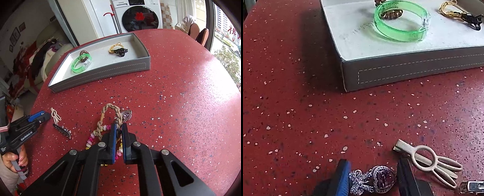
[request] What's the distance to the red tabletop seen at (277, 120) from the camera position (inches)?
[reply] It's about 6.3 in away.
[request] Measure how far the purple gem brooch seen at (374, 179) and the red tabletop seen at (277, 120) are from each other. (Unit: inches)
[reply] That's roughly 3.9 in.
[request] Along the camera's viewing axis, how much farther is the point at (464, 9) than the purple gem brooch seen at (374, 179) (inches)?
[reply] Estimated 7.9 in.
